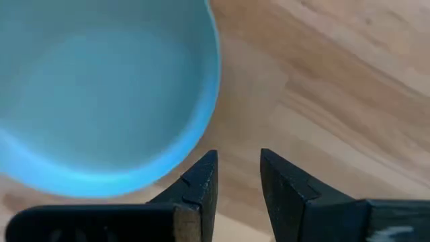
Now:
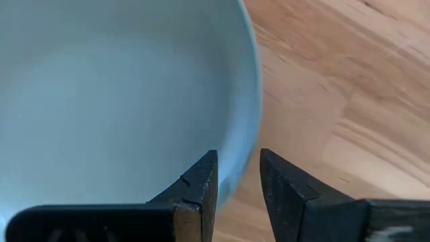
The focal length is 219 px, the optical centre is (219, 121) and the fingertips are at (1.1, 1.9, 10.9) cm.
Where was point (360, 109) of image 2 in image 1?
[299, 84]
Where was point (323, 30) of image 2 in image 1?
[269, 23]
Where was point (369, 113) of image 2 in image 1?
[306, 88]
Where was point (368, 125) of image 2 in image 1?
[306, 97]
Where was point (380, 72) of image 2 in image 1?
[314, 56]
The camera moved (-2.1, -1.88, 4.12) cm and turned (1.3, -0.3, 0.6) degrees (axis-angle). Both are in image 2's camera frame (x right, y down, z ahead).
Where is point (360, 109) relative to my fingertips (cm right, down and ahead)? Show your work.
Match in image 1: (299, 84)
Lens distortion: small
Corrected for the turn = (299, 84) rotated by (-1.3, 0.3, -0.6) degrees = (300, 88)
Shift in x = 300 − 360 = -60 px
Pixels from centre = 300 − 219 = 81 px
Depth = (focal length × move right − pixels from centre × move ahead) / shift = (219 × (-2.1) − 81 × 4.12) / (-60) = (-459.9 − 333.72) / (-60) = -793.62 / (-60) = 13.2 cm
Right of the camera = (x − centre x) × depth / focal length = (360 − 219) × 13.2 / 219 = 8.5 cm
Down from the camera = (y − centre y) × depth / focal length = (109 − 121) × 13.2 / 219 = -0.7 cm
From the fingertips = (right, down, depth) − fingertips = (8.5, -0.7, 13.2) − (1.1, 1.9, 10.9) = (7.4, -2.6, 2.3) cm
Between the fingers? no
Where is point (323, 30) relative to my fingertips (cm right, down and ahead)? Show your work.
Match in image 1: (269, 23)
Lens distortion: small
Corrected for the turn = (269, 23) rotated by (-1.3, 0.3, -0.6) degrees = (269, 28)
Shift in x = 269 − 323 = -54 px
Pixels from centre = 269 − 219 = 50 px
Depth = (focal length × move right − pixels from centre × move ahead) / shift = (219 × (-2.1) − 50 × 4.12) / (-54) = (-459.9 − 206) / (-54) = -665.9 / (-54) = 12.3 cm
Right of the camera = (x − centre x) × depth / focal length = (323 − 219) × 12.3 / 219 = 5.8 cm
Down from the camera = (y − centre y) × depth / focal length = (30 − 121) × 12.3 / 219 = -5.1 cm
From the fingertips = (right, down, depth) − fingertips = (5.8, -5.1, 12.3) − (1.1, 1.9, 10.9) = (4.7, -7.0, 1.4) cm
Between the fingers? no
